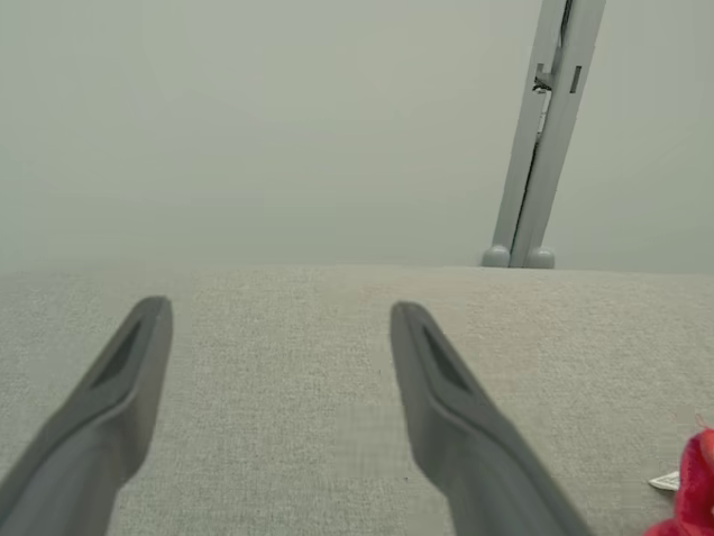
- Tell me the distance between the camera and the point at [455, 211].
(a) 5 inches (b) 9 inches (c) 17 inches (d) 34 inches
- (d)
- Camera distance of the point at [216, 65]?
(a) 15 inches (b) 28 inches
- (b)
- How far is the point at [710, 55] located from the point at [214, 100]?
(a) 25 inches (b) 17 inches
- (a)
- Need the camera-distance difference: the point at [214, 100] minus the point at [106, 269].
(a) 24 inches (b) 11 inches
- (b)
